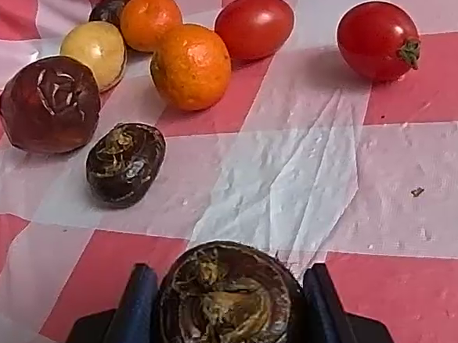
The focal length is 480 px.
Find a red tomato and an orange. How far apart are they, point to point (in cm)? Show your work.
Red tomato: at (379, 42), depth ≈ 17.2 cm
Orange: at (192, 66), depth ≈ 20.9 cm
Gap in the image plane ≈ 7.3 cm
Depth gap = 20.9 − 17.2 = 3.7 cm
Total distance = √(gap in the image plane² + depth gap²) = √(7.3² + 3.7²) = 8.2 cm
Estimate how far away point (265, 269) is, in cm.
11.1
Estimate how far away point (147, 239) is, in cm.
19.1
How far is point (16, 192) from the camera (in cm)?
27.2
